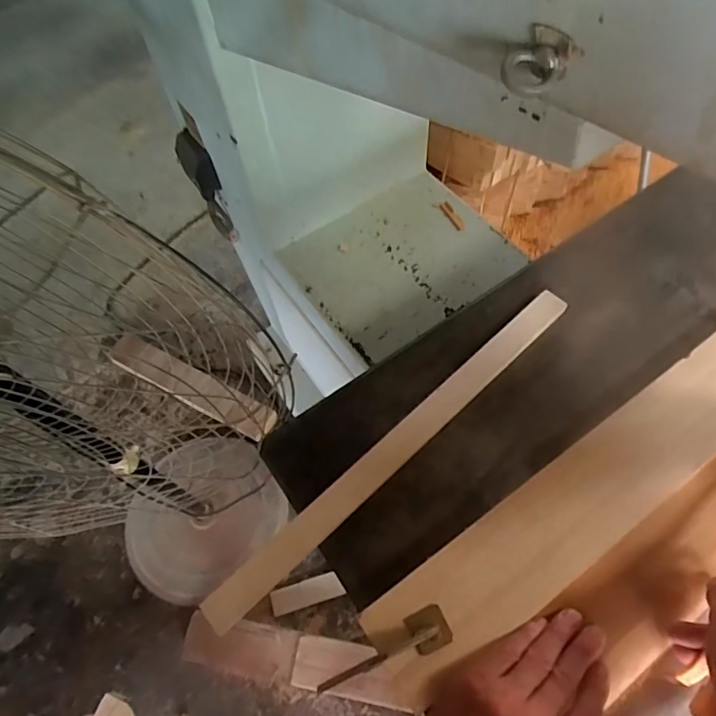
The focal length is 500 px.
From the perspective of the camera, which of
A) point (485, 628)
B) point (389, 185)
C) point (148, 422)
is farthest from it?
point (148, 422)

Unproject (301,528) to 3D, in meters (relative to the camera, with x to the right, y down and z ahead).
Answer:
(-0.051, 0.155, 0.454)

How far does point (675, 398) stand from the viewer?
18.41 inches

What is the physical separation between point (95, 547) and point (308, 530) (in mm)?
1204

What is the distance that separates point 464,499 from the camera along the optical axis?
46.9cm

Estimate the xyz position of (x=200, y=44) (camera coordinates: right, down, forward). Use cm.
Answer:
(-20.2, -40.0, 63.8)

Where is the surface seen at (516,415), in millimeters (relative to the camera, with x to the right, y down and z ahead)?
(161, 58, 507)

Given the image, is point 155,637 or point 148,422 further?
point 148,422

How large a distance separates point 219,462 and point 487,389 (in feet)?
3.62

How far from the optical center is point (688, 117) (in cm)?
28.4

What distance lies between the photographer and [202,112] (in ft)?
2.71

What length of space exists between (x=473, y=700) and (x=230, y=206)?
961 mm

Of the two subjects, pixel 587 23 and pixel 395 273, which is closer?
pixel 587 23

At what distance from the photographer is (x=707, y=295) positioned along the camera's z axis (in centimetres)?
55.8

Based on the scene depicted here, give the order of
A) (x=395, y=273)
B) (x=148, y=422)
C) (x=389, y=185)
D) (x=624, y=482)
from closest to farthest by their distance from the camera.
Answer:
1. (x=624, y=482)
2. (x=395, y=273)
3. (x=389, y=185)
4. (x=148, y=422)

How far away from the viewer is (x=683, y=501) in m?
0.43

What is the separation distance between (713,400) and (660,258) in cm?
19.1

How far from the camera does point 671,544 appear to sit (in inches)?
16.25

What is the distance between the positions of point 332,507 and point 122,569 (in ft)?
3.81

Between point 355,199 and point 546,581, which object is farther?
point 355,199

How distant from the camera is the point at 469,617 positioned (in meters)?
0.39

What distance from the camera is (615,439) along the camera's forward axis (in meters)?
0.45

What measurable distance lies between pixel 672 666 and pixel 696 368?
265 mm
